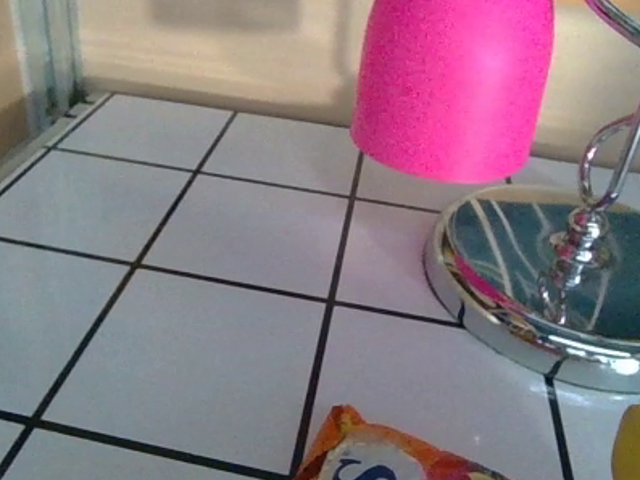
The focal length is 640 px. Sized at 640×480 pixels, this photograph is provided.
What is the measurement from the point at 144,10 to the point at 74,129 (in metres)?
0.121

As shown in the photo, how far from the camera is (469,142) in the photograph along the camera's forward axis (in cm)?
25.8

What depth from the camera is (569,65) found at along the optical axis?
1.510ft

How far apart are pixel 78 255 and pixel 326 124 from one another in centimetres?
22.4

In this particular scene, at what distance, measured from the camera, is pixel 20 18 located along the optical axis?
1.520 feet

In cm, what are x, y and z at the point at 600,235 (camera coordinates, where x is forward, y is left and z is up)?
(31.7, -13.6, 0.2)

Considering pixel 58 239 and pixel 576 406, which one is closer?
pixel 576 406

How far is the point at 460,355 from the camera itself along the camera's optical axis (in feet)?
0.960

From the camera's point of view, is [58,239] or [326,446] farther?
[58,239]

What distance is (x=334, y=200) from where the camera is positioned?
391mm

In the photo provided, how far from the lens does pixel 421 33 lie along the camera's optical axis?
24.0cm

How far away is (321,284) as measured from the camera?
0.324 meters

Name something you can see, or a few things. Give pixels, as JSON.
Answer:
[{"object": "pink glass", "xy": [452, 23]}]

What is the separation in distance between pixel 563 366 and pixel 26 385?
224 mm

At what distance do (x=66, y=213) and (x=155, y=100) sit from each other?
15.9 centimetres

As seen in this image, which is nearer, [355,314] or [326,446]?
[326,446]

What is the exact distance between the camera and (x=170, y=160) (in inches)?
16.28

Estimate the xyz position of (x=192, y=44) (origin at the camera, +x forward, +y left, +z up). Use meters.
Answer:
(0.495, 0.101, 0.156)
